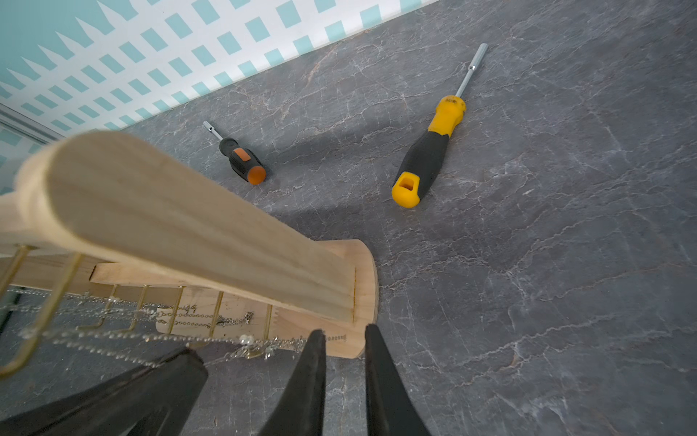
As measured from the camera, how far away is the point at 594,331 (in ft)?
0.50

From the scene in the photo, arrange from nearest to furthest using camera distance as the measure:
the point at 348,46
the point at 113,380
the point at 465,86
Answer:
the point at 113,380 → the point at 465,86 → the point at 348,46

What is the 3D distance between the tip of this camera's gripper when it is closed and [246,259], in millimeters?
51

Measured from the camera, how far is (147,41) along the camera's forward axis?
0.43 m

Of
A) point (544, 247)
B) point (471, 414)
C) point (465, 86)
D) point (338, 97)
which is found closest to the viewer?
point (471, 414)

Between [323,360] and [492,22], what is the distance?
1.215 feet

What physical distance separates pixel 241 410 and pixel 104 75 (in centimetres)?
63.9

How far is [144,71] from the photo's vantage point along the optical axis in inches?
18.95

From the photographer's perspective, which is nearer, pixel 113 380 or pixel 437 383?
pixel 113 380

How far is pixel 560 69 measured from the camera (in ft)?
0.76

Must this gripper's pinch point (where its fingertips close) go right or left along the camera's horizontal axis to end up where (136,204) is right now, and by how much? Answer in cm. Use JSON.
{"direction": "left", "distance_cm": 5.3}

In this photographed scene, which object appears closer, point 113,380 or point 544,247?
point 113,380

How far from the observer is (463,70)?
273mm

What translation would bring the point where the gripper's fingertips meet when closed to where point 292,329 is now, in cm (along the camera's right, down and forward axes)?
(-4.5, 4.7, 12.1)

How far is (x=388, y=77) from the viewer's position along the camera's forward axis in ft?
1.02

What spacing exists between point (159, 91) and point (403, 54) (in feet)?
1.69

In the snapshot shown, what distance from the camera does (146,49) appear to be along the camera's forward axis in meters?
0.44

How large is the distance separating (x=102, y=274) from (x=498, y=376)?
1.031 ft

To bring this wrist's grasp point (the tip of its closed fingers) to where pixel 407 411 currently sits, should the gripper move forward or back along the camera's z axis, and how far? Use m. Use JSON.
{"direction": "back", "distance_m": 0.033}

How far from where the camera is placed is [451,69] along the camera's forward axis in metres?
0.28

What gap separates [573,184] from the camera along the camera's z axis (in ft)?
0.62

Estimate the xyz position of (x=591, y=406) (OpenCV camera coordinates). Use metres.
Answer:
(0.144, 0.106, 0.141)

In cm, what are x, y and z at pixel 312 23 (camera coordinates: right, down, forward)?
(-5.1, -28.9, 40.3)

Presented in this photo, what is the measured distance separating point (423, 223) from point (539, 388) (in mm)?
126

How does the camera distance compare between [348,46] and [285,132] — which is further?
[348,46]

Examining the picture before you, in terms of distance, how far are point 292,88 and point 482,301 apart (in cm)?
35.7

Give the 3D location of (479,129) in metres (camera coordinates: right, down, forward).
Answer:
(0.132, -0.074, 0.237)
